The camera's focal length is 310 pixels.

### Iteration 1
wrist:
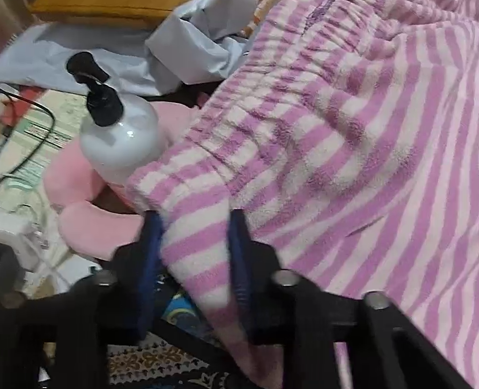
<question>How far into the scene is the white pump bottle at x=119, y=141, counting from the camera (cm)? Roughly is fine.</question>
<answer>21</answer>
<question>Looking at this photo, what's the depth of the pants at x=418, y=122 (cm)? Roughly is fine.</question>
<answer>11</answer>
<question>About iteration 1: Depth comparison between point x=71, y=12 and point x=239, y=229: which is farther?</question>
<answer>point x=71, y=12</answer>
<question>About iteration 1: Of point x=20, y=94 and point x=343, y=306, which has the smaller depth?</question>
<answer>point x=343, y=306</answer>

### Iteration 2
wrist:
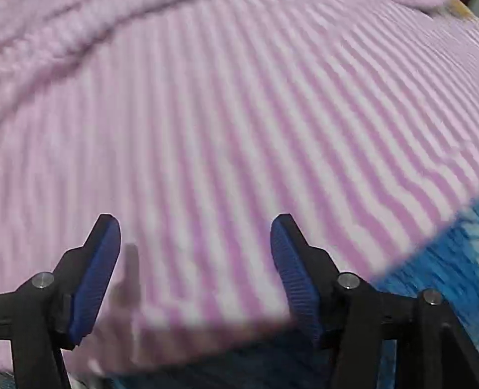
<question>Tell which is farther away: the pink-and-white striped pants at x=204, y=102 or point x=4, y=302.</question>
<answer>pink-and-white striped pants at x=204, y=102</answer>
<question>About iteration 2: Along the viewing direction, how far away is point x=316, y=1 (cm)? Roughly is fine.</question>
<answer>21</answer>
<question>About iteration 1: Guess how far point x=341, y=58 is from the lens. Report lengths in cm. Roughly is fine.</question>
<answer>13</answer>

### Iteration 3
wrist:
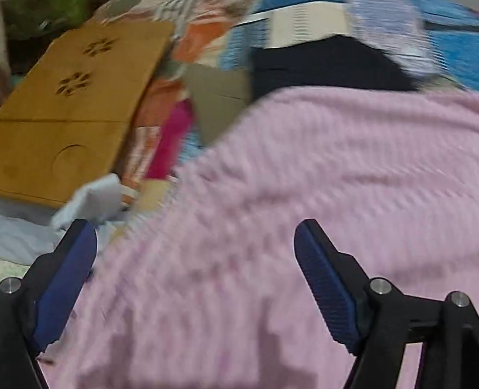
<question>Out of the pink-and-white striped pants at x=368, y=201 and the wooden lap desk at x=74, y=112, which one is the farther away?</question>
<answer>wooden lap desk</answer>
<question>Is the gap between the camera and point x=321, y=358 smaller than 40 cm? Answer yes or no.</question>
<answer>Yes.</answer>
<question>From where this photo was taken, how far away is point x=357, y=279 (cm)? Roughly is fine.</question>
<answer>8</answer>

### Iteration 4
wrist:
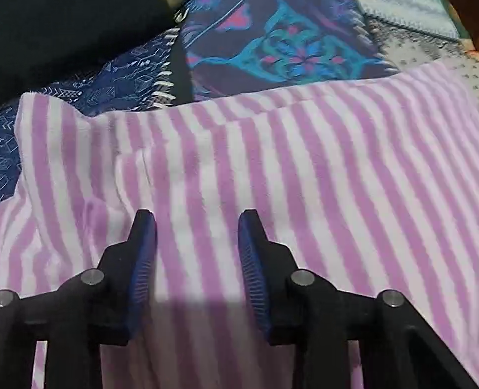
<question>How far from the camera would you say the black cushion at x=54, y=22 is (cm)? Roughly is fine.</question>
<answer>20</answer>
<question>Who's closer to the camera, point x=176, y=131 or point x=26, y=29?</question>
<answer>point x=176, y=131</answer>
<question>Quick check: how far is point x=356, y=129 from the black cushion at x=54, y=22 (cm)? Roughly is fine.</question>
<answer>26</answer>
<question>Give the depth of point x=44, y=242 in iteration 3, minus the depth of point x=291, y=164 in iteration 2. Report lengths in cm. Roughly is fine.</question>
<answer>25</answer>
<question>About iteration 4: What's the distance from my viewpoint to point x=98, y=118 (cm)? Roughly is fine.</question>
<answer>13</answer>

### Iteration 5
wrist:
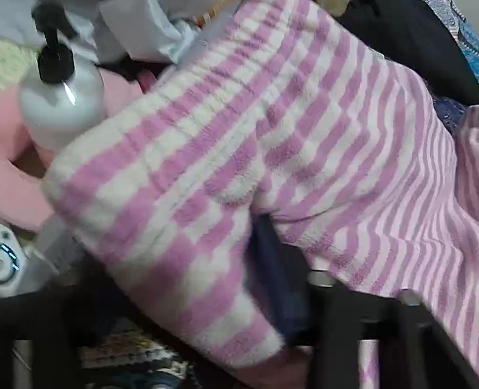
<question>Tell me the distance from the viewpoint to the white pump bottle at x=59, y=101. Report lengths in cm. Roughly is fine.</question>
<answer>17</answer>
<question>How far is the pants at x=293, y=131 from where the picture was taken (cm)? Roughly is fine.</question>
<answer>12</answer>
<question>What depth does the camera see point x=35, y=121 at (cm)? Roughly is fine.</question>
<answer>18</answer>

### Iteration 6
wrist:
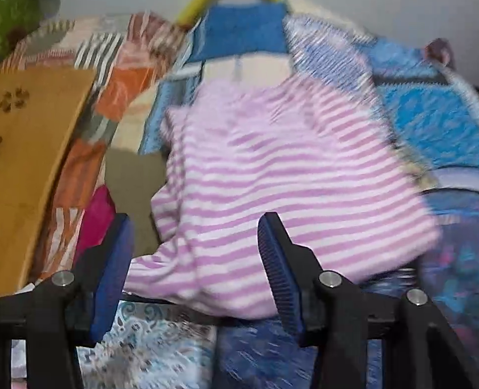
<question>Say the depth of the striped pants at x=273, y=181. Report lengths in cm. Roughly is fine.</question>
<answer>27</answer>
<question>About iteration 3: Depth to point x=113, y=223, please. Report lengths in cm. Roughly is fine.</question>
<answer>38</answer>
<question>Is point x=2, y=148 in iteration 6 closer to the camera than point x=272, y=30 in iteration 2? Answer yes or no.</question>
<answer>No.</answer>
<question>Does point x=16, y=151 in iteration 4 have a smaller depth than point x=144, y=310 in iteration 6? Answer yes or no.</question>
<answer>Yes.</answer>
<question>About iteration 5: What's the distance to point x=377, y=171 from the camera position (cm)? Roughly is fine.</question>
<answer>13</answer>
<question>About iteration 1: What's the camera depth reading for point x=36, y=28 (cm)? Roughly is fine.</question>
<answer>43</answer>
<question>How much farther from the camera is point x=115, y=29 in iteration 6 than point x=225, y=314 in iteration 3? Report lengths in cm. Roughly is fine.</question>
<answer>51</answer>
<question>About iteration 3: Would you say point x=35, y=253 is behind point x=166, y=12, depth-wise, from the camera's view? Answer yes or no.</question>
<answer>No.</answer>
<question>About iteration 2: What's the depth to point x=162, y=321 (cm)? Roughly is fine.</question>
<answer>13</answer>
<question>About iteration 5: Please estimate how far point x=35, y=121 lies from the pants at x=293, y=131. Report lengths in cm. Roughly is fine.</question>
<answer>18</answer>
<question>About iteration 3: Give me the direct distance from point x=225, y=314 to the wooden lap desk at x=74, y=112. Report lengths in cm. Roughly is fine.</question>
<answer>45</answer>
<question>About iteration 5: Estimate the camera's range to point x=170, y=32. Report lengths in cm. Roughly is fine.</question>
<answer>27</answer>
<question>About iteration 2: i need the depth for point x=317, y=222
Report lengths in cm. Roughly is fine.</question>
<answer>14</answer>
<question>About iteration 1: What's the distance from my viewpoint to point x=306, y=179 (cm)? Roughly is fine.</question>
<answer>11</answer>
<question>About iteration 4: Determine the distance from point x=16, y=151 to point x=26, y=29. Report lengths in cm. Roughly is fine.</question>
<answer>13</answer>
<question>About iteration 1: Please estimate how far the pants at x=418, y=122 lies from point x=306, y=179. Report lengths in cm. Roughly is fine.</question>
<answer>6</answer>
